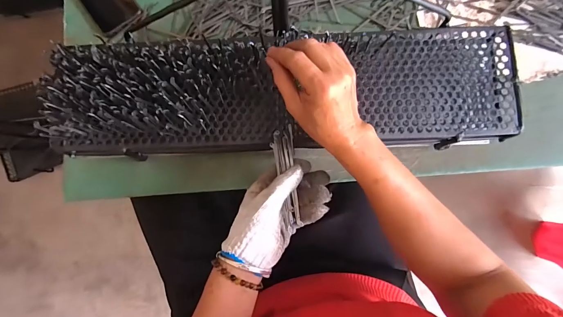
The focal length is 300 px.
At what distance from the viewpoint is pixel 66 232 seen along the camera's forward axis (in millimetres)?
1107

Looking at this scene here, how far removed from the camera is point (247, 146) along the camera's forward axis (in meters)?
0.390

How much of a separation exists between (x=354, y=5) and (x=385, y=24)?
0.060 metres

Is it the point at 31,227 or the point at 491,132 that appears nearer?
the point at 491,132

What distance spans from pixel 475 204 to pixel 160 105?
1.122 m

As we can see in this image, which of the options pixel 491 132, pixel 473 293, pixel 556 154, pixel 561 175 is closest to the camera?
pixel 473 293

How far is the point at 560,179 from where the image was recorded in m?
1.039

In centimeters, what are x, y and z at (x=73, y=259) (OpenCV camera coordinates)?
(-76.9, 37.1, 109.8)

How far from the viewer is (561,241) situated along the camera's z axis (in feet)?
3.137

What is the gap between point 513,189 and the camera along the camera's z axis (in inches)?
42.21

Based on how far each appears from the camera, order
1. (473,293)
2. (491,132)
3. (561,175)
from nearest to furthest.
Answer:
(473,293) → (491,132) → (561,175)

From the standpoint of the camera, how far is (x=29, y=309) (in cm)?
108.6

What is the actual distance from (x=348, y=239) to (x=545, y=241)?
3.206 feet

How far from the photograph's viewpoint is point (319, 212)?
1.097 feet

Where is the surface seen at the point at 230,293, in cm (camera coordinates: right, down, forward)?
(-5.3, 14.0, 30.8)

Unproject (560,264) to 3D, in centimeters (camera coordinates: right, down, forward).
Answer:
(91.4, 34.7, 97.4)

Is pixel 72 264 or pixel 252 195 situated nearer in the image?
pixel 252 195

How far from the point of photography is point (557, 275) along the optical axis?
99.7cm

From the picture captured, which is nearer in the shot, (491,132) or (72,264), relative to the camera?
(491,132)

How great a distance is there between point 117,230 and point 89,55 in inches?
35.10

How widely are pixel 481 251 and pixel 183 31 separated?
0.511 m

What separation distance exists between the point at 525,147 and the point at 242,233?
45.8 centimetres

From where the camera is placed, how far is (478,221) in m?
1.054
